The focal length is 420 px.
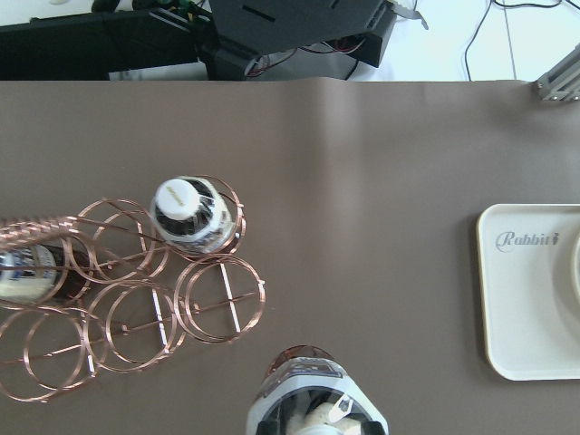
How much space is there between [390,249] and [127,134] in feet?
1.258

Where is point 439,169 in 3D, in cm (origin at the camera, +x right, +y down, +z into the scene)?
(20.5, -7.0, 58.1)

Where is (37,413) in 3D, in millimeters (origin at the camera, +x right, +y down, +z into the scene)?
(-295, 227, 490)

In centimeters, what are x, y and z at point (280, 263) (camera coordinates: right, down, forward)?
(-1.3, 5.6, 54.2)

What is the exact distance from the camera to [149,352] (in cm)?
51.1

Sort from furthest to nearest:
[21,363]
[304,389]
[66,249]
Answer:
[21,363] → [66,249] → [304,389]

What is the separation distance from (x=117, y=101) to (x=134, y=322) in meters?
0.297

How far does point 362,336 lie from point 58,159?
1.500 ft

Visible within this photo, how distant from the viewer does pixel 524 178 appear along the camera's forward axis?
58.3cm

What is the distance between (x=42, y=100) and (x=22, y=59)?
7.6cm

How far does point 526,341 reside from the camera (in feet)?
1.754

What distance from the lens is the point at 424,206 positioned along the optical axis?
56.8cm

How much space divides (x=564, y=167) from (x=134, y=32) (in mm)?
620

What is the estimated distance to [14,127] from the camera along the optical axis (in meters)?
0.563

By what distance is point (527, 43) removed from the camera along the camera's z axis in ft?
2.468

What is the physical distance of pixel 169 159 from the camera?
1.851ft

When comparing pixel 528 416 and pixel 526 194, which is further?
pixel 526 194

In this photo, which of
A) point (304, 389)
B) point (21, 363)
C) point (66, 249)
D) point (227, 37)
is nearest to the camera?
point (304, 389)

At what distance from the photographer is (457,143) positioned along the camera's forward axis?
0.590 metres

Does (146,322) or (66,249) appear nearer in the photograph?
(66,249)

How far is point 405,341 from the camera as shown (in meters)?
0.528

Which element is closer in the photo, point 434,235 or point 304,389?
point 304,389

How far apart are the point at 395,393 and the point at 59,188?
19.64 inches
